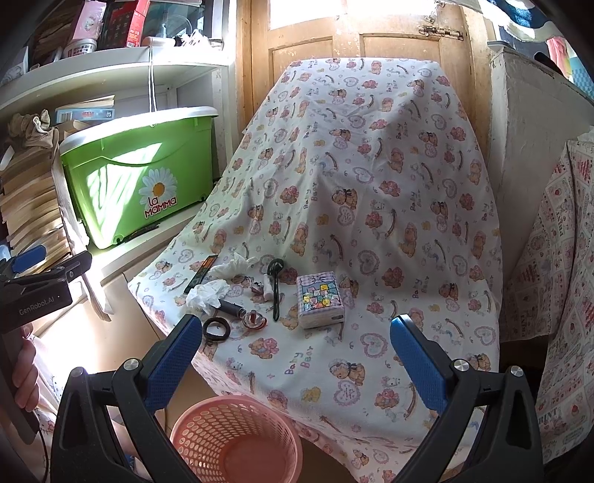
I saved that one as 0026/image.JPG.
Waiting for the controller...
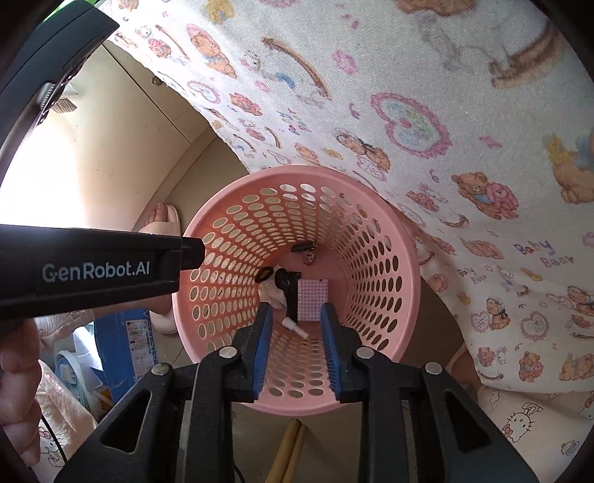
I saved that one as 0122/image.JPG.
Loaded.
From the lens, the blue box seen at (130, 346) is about 13.7 inches away.
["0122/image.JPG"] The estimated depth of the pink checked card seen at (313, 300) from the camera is 15.0 inches.
